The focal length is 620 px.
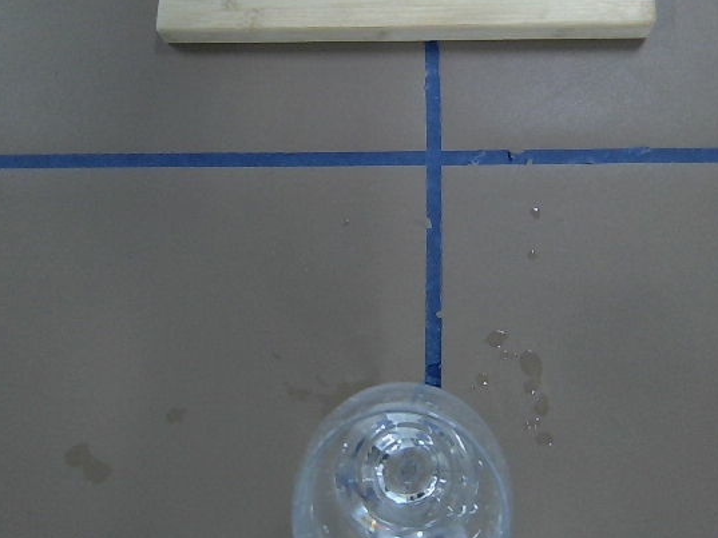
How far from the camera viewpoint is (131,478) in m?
0.382

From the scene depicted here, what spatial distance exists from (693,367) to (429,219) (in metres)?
0.182

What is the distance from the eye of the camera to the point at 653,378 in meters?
0.365

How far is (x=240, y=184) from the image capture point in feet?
1.355

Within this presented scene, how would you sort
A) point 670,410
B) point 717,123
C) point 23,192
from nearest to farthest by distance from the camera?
point 670,410
point 717,123
point 23,192

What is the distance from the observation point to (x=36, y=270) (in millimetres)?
416

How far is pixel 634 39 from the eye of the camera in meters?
0.407

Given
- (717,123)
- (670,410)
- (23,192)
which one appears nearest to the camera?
(670,410)

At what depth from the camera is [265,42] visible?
42.7cm

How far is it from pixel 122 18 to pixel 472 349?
13.32 inches

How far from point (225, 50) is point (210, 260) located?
0.150 metres

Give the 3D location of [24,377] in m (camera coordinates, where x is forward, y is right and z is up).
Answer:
(0.402, -0.215, -0.070)

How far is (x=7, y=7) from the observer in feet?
1.505

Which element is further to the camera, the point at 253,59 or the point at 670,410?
the point at 253,59

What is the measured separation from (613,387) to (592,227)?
0.099m

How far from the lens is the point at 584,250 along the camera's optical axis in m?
0.383

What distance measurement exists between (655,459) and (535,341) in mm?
96

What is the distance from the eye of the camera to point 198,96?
42.9 cm

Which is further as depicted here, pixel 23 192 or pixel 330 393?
pixel 23 192

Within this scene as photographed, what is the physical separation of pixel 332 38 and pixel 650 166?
0.736 ft

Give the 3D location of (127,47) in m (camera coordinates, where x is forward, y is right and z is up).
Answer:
(0.442, -0.163, 0.157)

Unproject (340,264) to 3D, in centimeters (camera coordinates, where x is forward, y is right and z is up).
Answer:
(39.6, -1.2, 0.3)

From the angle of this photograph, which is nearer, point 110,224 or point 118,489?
point 118,489
